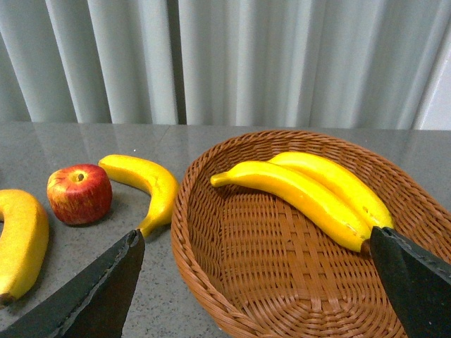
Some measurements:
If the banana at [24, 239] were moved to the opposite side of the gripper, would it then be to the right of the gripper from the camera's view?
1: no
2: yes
2

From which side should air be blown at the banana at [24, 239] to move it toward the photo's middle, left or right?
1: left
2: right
1

